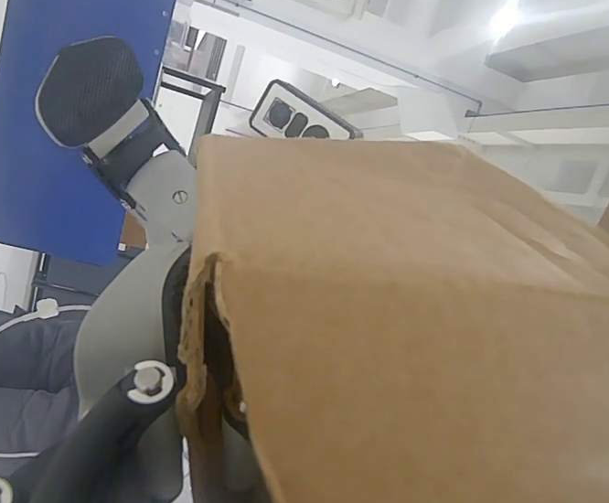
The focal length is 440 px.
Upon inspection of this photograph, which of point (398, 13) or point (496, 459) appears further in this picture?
point (398, 13)

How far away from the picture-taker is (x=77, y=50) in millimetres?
197

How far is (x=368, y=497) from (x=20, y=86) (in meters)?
0.610

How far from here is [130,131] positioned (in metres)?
0.230

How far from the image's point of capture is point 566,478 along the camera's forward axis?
0.071 meters

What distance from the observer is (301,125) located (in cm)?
28.9

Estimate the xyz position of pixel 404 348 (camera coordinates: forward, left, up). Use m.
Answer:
(0.078, -0.017, -0.017)

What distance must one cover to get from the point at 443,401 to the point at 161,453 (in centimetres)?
5.2

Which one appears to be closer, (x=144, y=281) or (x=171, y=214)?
(x=144, y=281)

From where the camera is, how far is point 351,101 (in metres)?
6.802

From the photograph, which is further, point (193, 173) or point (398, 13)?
point (398, 13)

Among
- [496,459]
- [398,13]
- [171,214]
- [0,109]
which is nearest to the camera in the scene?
[496,459]

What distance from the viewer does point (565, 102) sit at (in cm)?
541.5

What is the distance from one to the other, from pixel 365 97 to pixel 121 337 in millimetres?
7033

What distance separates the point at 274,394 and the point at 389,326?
0.080 ft

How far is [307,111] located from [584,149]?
5.924 meters

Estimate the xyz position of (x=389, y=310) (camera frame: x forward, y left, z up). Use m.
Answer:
(0.082, -0.015, -0.011)

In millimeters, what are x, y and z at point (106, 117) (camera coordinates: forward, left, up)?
(217, 102, 71)

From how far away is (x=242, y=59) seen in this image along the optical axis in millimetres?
6507

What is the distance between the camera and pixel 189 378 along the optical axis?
83 mm

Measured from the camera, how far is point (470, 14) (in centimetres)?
569.6

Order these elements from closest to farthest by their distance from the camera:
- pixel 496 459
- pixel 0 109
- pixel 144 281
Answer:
pixel 496 459, pixel 144 281, pixel 0 109
